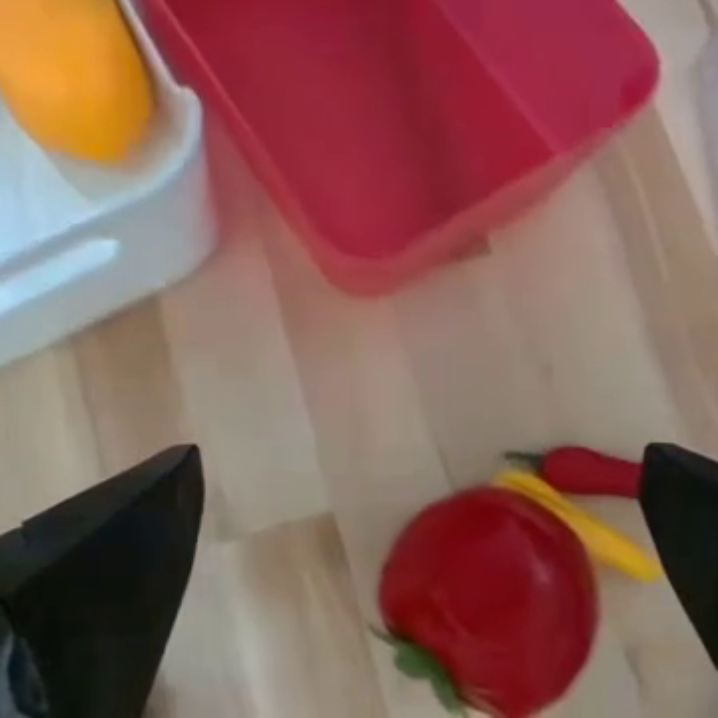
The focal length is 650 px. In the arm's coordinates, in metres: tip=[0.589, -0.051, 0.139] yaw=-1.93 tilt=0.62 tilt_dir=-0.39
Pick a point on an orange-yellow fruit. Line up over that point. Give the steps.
Orange-yellow fruit: at (62, 58)
Spot straight below the gripper: (385, 514)
Gap right in the image: about -0.111 m
Gap up in the image: about 0.147 m
Image right, in the arm's axes = (cos(yaw), sin(yaw)) = (cos(-1.93), sin(-1.93)) = (-0.352, -0.936)
Image up, in the arm's axes = (-sin(yaw), cos(yaw)) = (0.936, -0.352)
Move = gap right * image right + gap up * image up = -0.111 * (-0.352, -0.936) + 0.147 * (0.936, -0.352) = (0.177, 0.052) m
New position = tip + move = (0.589, -0.051) + (0.177, 0.052) = (0.766, 0.001) m
Distance to move = sqrt(0.177^2 + 0.052^2) = 0.184 m
Lined up already (within 0.02 m)? 0.184 >= 0.02, so no
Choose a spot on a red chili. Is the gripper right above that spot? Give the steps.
Red chili: at (577, 469)
Spot straight below the gripper: (385, 514)
Gap right in the image: about 0.069 m
Gap up in the image: about 0.015 m
Image right, in the arm's axes = (cos(yaw), sin(yaw)) = (cos(-1.93), sin(-1.93)) = (-0.352, -0.936)
Image up, in the arm's axes = (-sin(yaw), cos(yaw)) = (0.936, -0.352)
Move = gap right * image right + gap up * image up = 0.069 * (-0.352, -0.936) + 0.015 * (0.936, -0.352) = (-0.010, -0.070) m
New position = tip + move = (0.589, -0.051) + (-0.010, -0.070) = (0.579, -0.121) m
Distance to move = sqrt((-0.010)^2 + (-0.070)^2) = 0.071 m
Lined up (within 0.02 m)? 0.071 >= 0.02, so no
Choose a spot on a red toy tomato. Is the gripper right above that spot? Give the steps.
Red toy tomato: at (487, 587)
Spot straight below the gripper: (385, 514)
Gap right in the image: about 0.025 m
Gap up in the image: about -0.022 m
Image right, in the arm's axes = (cos(yaw), sin(yaw)) = (cos(-1.93), sin(-1.93)) = (-0.352, -0.936)
Image up, in the arm's axes = (-sin(yaw), cos(yaw)) = (0.936, -0.352)
Move = gap right * image right + gap up * image up = 0.025 * (-0.352, -0.936) + (-0.022) * (0.936, -0.352) = (-0.029, -0.016) m
New position = tip + move = (0.589, -0.051) + (-0.029, -0.016) = (0.560, -0.067) m
Distance to move = sqrt((-0.029)^2 + (-0.016)^2) = 0.033 m
Lined up (within 0.02 m)? 0.033 >= 0.02, so no
